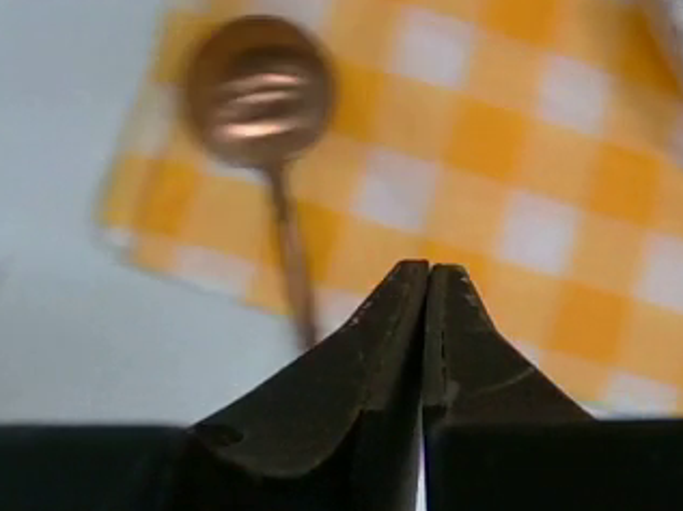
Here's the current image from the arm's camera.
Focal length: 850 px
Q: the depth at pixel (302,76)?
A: The depth is 27.0 cm.
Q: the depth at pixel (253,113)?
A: The depth is 27.0 cm.
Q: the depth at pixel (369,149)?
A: The depth is 28.6 cm.
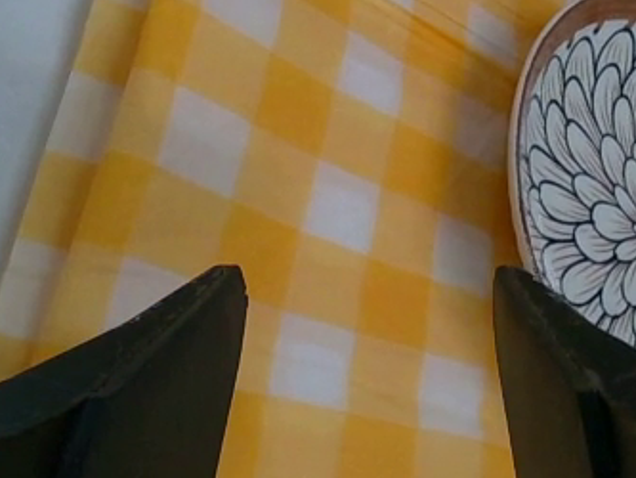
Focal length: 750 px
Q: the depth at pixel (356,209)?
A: The depth is 24.6 cm.
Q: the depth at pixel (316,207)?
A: The depth is 23.9 cm.
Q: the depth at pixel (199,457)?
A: The depth is 12.1 cm.
